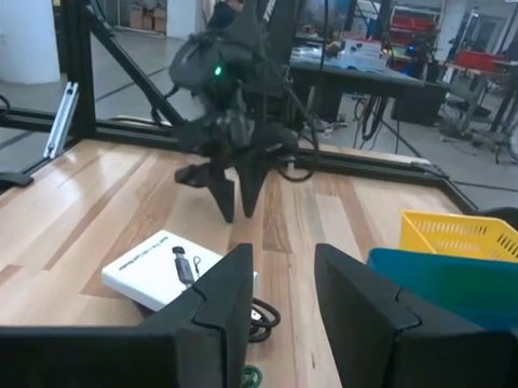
(1) Work out how far the gripper fingertips are from the small blue bin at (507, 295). A rough figure will do.
Solution: Looks like 0.40 m.
